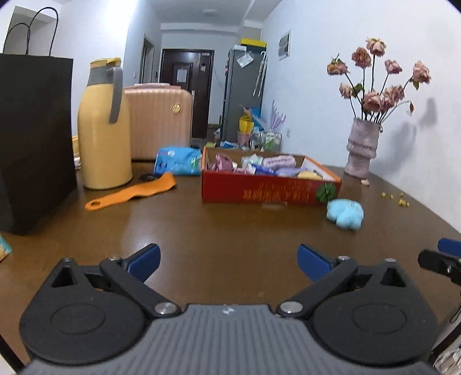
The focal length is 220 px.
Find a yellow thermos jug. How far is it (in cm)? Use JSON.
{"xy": [103, 120], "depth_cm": 39.0}
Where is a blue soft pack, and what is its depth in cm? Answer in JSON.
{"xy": [178, 160], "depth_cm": 56.7}
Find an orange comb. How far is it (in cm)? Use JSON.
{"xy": [167, 181], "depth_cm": 50.9}
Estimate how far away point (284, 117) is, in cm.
216.0
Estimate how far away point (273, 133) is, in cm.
230.8
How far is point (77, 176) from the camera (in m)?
0.499
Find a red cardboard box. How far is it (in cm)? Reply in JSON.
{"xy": [219, 186], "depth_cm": 43.5}
